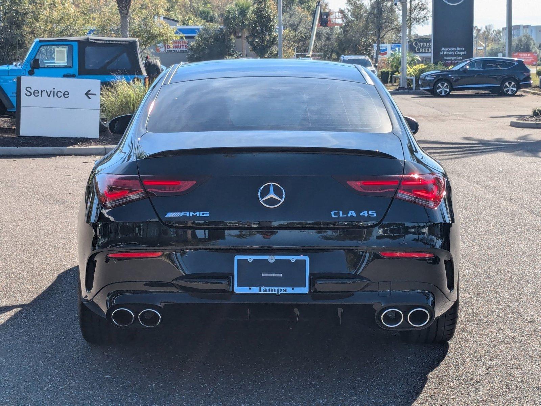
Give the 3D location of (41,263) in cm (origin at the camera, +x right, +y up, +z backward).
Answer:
(-185, -49, -533)

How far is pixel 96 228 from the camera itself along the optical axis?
3066 millimetres

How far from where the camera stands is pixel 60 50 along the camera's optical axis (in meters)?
15.2

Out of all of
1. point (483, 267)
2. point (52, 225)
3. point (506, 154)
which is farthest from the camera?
point (506, 154)

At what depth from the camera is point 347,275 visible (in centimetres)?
297

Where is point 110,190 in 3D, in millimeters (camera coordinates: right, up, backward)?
(-736, 58, -3055)

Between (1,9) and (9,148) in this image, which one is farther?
(1,9)

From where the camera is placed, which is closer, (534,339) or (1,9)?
(534,339)

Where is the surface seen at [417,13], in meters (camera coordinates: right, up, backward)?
(10.82, 13.93, -48.81)

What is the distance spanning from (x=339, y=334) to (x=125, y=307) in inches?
54.4

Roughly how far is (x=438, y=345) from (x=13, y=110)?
43.7 feet

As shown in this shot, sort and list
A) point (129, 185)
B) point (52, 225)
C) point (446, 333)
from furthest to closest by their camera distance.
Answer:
point (52, 225)
point (446, 333)
point (129, 185)

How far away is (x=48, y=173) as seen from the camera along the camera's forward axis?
978 centimetres

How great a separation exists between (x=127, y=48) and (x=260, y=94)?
12.5 m

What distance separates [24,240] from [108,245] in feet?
11.0

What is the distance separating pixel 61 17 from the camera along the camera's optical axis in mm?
25688

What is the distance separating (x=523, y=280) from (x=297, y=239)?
8.62ft

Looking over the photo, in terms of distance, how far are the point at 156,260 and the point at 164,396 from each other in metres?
0.66

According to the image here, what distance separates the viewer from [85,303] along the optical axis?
10.7 ft

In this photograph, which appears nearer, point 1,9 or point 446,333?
point 446,333

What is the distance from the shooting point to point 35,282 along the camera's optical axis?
486 centimetres

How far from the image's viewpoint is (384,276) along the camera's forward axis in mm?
2996

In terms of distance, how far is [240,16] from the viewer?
54.7m
